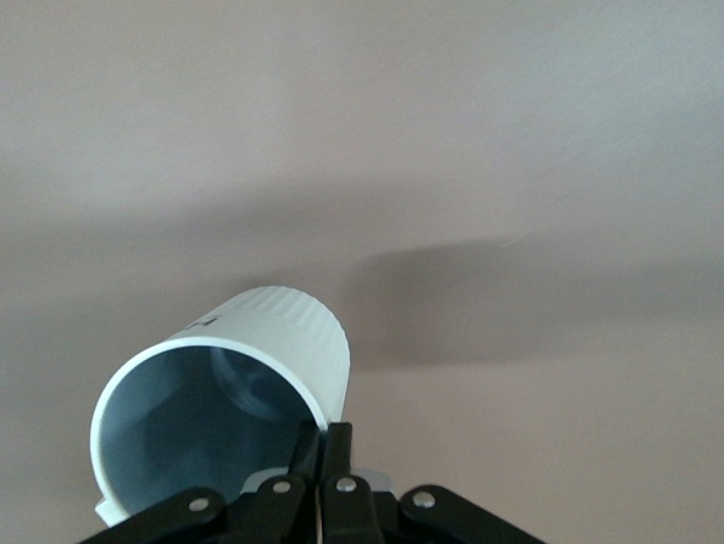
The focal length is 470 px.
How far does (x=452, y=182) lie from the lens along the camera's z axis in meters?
0.302

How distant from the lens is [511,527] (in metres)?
0.099

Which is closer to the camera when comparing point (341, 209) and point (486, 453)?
point (341, 209)

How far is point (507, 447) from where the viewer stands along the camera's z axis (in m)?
0.340

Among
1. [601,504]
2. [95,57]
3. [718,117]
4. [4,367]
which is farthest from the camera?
[4,367]

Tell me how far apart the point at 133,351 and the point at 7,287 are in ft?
0.372

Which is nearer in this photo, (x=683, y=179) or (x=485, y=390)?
(x=683, y=179)

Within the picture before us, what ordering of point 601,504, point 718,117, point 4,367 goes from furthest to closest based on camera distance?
point 4,367, point 601,504, point 718,117

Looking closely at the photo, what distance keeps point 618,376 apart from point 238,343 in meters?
0.271

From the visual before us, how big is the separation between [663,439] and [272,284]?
0.291 metres

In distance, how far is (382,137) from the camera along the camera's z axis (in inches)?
11.90

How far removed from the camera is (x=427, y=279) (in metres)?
0.320

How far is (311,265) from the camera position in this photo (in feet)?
1.086

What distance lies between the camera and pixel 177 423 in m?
0.197

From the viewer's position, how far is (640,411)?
1.044 ft

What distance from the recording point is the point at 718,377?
0.998 feet

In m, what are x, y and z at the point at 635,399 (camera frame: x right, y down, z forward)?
(0.184, 0.086, 0.317)

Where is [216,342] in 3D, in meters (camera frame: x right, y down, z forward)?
(-0.047, 0.022, 0.151)

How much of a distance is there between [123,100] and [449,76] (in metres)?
0.221

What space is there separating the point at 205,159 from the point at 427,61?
16.1 centimetres

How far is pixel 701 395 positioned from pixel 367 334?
0.735ft

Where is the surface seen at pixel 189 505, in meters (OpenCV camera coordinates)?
(-0.039, 0.053, 0.106)

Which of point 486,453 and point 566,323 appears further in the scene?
point 486,453
